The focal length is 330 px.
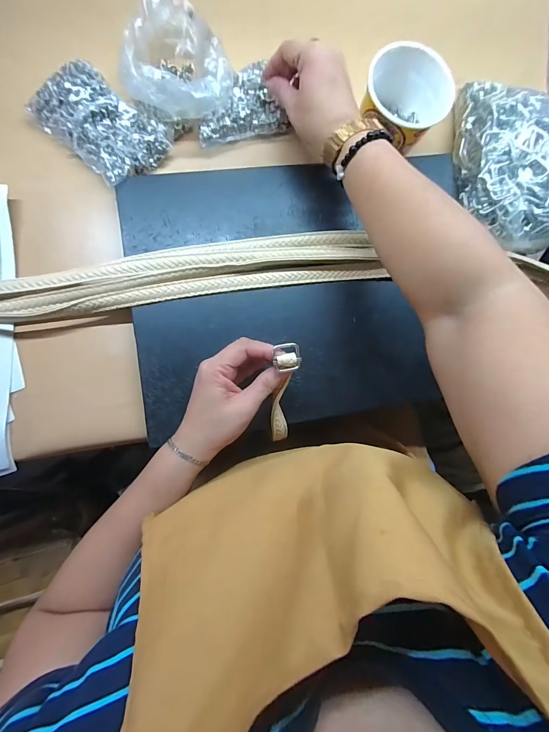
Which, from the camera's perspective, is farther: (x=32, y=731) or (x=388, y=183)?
(x=388, y=183)

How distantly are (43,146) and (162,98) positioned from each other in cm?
14.5

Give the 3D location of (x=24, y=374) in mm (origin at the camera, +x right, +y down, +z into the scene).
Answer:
(-273, 9, 355)

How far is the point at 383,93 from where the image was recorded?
0.389 m

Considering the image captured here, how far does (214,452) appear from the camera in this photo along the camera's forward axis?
30.6 centimetres

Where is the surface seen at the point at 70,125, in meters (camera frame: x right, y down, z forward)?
(-0.221, -0.261, 0.353)

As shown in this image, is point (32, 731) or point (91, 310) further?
point (91, 310)

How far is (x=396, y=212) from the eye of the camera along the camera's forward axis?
0.916 feet

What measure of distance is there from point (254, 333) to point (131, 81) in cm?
29.9

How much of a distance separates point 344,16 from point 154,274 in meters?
0.463

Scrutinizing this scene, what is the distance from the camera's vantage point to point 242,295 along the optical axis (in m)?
0.370

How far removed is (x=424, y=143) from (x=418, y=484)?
47.1cm

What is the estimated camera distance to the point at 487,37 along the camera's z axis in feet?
1.457

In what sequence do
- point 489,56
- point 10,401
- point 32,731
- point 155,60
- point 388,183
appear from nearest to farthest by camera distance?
point 32,731, point 388,183, point 10,401, point 155,60, point 489,56

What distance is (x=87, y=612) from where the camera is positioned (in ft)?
0.894

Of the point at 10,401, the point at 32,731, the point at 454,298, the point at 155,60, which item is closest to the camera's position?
the point at 32,731

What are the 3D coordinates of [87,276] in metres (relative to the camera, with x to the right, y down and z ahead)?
(-0.197, -0.094, 0.343)

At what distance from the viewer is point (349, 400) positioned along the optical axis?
0.372 metres

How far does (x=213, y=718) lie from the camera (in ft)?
0.478

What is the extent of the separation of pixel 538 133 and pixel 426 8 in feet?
0.812

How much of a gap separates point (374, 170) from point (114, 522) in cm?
39.6

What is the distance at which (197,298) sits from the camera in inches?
14.27

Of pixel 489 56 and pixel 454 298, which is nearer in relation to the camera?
pixel 454 298
